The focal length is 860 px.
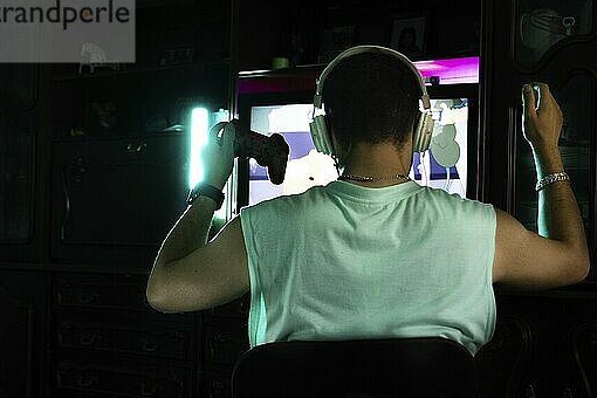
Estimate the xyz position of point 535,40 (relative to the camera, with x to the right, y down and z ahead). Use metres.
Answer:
(0.70, -0.47, 2.55)

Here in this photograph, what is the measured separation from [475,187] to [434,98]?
32 centimetres

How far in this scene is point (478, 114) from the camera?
2657mm

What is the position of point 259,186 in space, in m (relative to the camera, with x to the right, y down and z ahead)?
(-0.14, -0.04, 3.05)

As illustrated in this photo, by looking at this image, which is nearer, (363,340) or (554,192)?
(363,340)

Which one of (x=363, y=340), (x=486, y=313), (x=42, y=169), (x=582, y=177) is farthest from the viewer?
(x=42, y=169)

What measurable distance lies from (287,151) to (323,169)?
156 centimetres

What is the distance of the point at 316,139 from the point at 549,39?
1.48 meters

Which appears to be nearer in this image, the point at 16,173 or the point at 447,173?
the point at 447,173

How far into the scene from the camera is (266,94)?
9.97 ft

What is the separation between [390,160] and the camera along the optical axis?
3.92ft

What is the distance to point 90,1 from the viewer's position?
371 cm

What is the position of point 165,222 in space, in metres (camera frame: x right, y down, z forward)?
(-0.50, 0.09, 3.25)

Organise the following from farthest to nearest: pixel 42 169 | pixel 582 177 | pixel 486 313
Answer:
pixel 42 169, pixel 582 177, pixel 486 313

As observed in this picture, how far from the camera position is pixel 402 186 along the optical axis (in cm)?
114

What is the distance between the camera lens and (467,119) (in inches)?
105

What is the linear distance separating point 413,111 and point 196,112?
7.00 feet

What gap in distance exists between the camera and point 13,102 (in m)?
3.73

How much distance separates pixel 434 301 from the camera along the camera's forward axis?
1.08 metres

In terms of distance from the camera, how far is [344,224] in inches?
42.8

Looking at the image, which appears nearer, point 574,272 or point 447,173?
point 574,272

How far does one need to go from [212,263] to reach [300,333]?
0.14m

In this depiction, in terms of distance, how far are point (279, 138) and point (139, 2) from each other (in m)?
2.34
